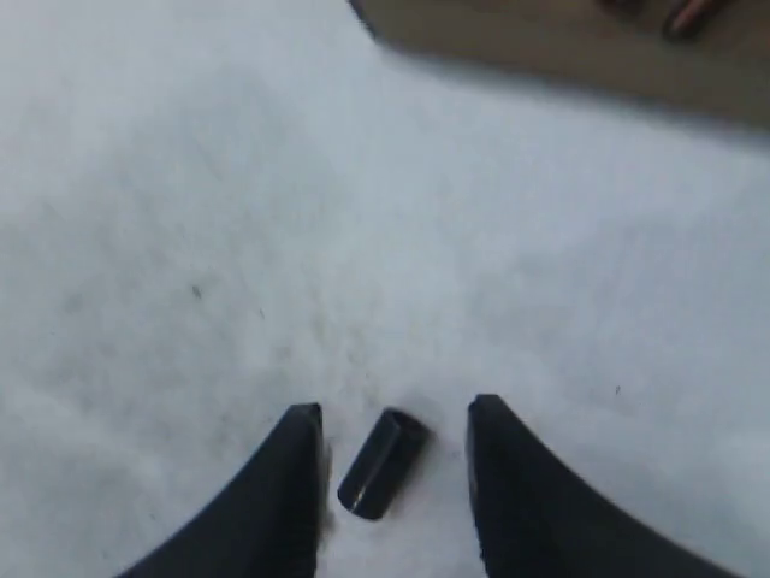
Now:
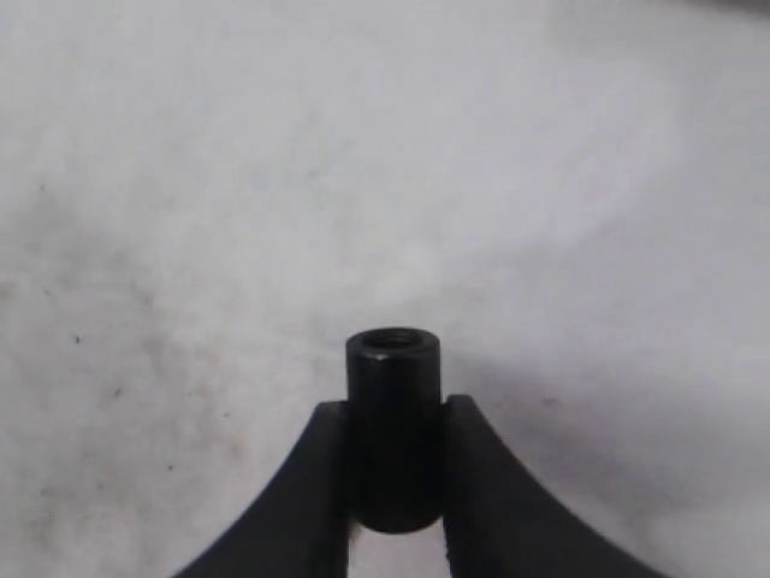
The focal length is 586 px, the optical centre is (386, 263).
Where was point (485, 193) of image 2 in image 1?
[608, 278]
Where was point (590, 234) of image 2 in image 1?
[688, 321]
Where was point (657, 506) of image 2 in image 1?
[718, 538]
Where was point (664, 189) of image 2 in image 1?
[751, 295]
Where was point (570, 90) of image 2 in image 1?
[685, 211]
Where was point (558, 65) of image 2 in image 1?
[678, 191]
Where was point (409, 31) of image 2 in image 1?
[563, 151]
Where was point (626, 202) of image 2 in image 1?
[720, 301]
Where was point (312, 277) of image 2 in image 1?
[462, 323]
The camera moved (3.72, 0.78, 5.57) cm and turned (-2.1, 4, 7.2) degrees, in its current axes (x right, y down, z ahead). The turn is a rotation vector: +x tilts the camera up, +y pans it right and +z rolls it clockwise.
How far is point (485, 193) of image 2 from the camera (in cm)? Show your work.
Match in image 1: (608, 278)
Lens distortion: small
With the camera's turn undone = (608, 278) rotated by (2.1, -4, -7.2) degrees = (561, 232)
Parallax in x = 561 - 485 = 76 px
Pixels from centre = 561 - 386 = 175 px
Depth = (focal length * move right - pixels from centre * move ahead) / parallax = (586 * 3.72 - 175 * 5.57) / 76 = (2179.92 - 974.75) / 76 = 1205.17 / 76 = 15.9 cm
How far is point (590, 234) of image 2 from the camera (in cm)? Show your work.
Match in image 1: (688, 321)
Lens distortion: small
With the camera's turn undone = (688, 321) rotated by (2.1, -4, -7.2) degrees = (641, 263)
Parallax in x = 641 - 590 = 51 px
Pixels from centre = 641 - 386 = 255 px
Depth = (focal length * move right - pixels from centre * move ahead) / parallax = (586 * 3.72 - 255 * 5.57) / 51 = (2179.92 - 1420.35) / 51 = 759.57 / 51 = 14.9 cm
